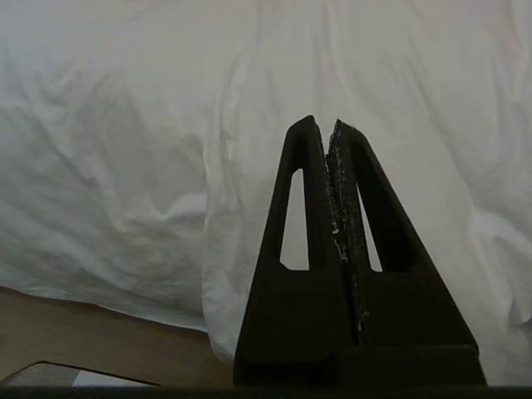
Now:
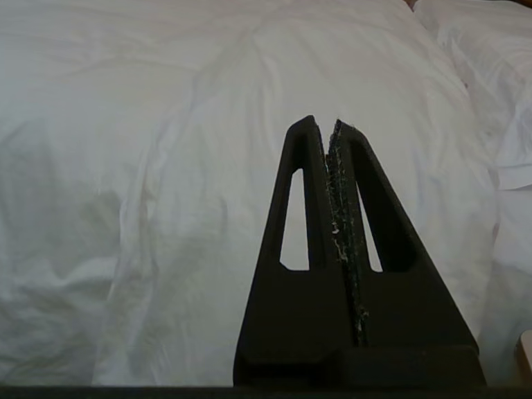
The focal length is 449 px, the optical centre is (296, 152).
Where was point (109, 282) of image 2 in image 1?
[203, 216]
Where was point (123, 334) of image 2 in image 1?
[221, 259]
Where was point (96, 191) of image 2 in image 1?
[179, 135]
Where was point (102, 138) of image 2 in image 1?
[177, 81]
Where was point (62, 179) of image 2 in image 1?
[148, 124]
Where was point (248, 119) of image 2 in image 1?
[314, 50]
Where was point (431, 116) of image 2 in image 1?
[517, 24]
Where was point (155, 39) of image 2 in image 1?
out of view
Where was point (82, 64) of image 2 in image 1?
out of view
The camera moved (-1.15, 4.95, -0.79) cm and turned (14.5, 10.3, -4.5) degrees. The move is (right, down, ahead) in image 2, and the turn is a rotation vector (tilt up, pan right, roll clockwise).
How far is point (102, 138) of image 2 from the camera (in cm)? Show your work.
In image 1: (177, 81)
Lens distortion: small
Corrected for the turn = (177, 81) rotated by (-14.5, -10.3, 4.5) degrees = (89, 182)
Disparity in y = 182 - 138 = 44 px
Pixels from centre = 182 - 152 = 30 px
Depth = (focal length * move down - pixels from centre * move ahead) / disparity = (449 * 4.95 - 30 * (-0.79)) / 44 = (2222.55 - (-23.7)) / 44 = 2246.25 / 44 = 51.1 cm
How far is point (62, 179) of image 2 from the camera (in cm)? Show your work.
In image 1: (148, 124)
Lens distortion: small
Corrected for the turn = (148, 124) rotated by (-14.5, -10.3, 4.5) degrees = (47, 225)
Disparity in y = 225 - 179 = 46 px
Pixels from centre = 225 - 152 = 73 px
Depth = (focal length * move down - pixels from centre * move ahead) / disparity = (449 * 4.95 - 73 * (-0.79)) / 46 = (2222.55 - (-57.67)) / 46 = 2280.22 / 46 = 49.6 cm
